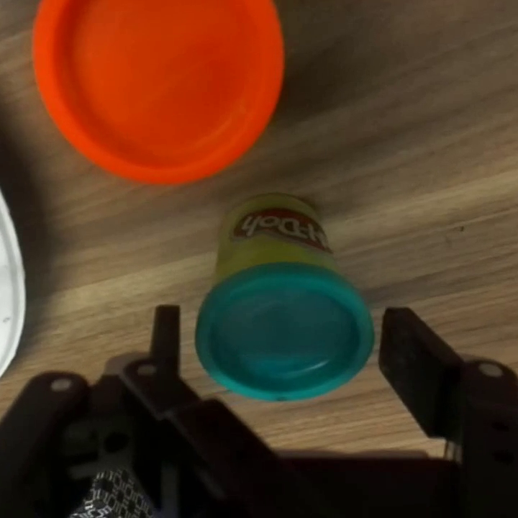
Query: Compute the real length of the teal-lidded tub seen at <284, 338>. No need to be exact. Don't use digits.
Result: Seven centimetres.
Query: How far would I have to move to get from the orange-lidded tub seen at <158, 87> to the teal-lidded tub seen at <284, 338> in a straight line? No need to be exact. Don't use digits.
Result: Seven centimetres.
Query: Next: the teal-lidded tub seen at <284, 338> or the orange-lidded tub seen at <158, 87>, which is closer to the camera?
Result: The orange-lidded tub.
Query: Looking at the picture, what's the actual width of the teal-lidded tub seen at <284, 338>? No need to be exact. Don't use digits.
Result: Four centimetres.
